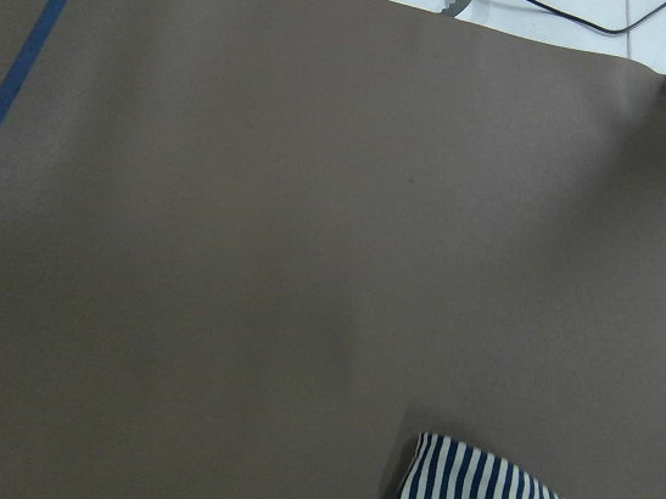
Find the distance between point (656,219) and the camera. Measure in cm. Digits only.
32
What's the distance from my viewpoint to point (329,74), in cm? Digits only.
32
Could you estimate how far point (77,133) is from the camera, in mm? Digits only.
288
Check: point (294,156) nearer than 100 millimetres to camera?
no
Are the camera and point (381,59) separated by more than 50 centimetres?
no
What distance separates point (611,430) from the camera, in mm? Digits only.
266
